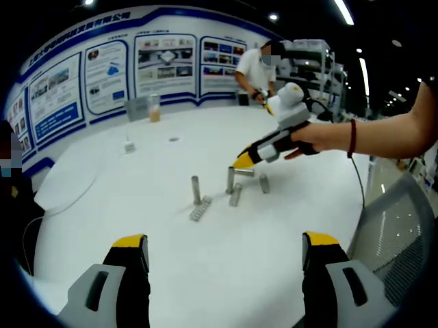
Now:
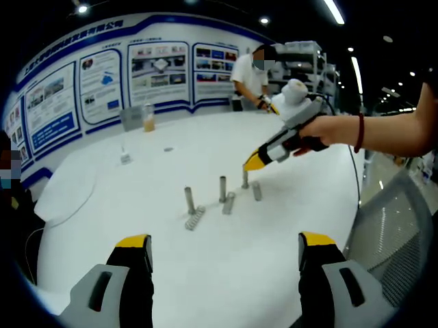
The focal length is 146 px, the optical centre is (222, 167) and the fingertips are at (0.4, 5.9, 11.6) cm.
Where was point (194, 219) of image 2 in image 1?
[199, 210]
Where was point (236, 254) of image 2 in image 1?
[242, 248]
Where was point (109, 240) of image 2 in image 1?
[109, 233]
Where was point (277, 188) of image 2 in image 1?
[285, 182]
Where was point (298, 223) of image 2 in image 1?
[304, 219]
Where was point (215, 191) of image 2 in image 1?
[223, 181]
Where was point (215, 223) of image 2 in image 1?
[221, 215]
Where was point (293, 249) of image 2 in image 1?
[296, 247]
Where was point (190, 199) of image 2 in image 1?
[196, 189]
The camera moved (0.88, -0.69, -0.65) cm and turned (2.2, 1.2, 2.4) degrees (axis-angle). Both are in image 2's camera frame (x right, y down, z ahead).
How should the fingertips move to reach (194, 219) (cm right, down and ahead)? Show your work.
In image 1: (199, 210)
Lens distortion: small
With the camera's turn undone = (199, 210) rotated by (-2.2, -1.2, -2.4) degrees = (198, 217)
Parallax in x = 198 − 194 = 4 px, too small to triangulate
Depth ≈ 24.6 cm
Right of the camera ≈ -5.1 cm
Down from the camera ≈ 9.4 cm
From the fingertips = (right, down, depth) − fingertips = (-5.1, 9.4, 24.6) − (0.4, 5.9, 11.6) = (-5.5, 3.5, 13.0) cm
Is that point where the fingertips would close? no
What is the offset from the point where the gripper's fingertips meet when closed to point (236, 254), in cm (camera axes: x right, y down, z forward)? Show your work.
In image 1: (242, 248)
Lens distortion: too large to triangulate
Depth ≈ 18.9 cm
Right of the camera ≈ 2.1 cm
Down from the camera ≈ 13.0 cm
From the fingertips = (right, down, depth) − fingertips = (2.1, 13.0, 18.9) − (0.4, 5.9, 11.6) = (1.7, 7.1, 7.3) cm
Is that point where the fingertips would close? no
